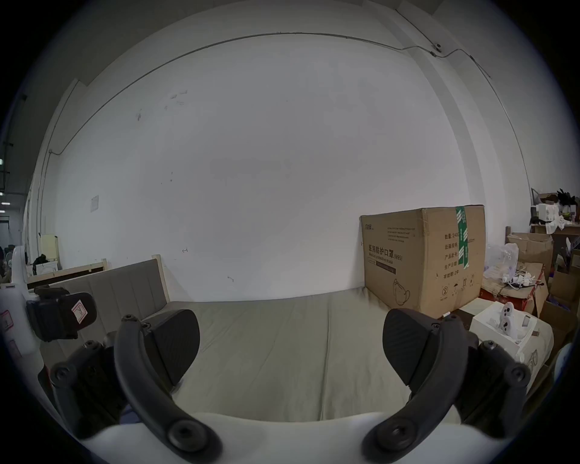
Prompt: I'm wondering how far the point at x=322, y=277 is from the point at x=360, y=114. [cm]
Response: 127.9

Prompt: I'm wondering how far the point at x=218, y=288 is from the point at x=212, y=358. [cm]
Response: 64.2

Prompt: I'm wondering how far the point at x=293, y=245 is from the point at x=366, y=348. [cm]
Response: 74.4

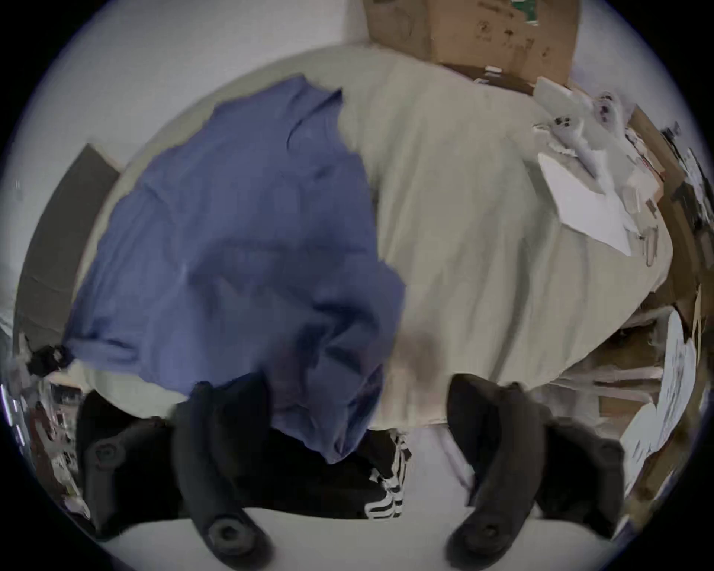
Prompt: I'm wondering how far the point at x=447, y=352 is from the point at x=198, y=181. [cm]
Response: 41.0

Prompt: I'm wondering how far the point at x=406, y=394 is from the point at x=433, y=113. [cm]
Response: 28.6

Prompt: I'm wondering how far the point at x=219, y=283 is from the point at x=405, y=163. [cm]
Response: 21.9

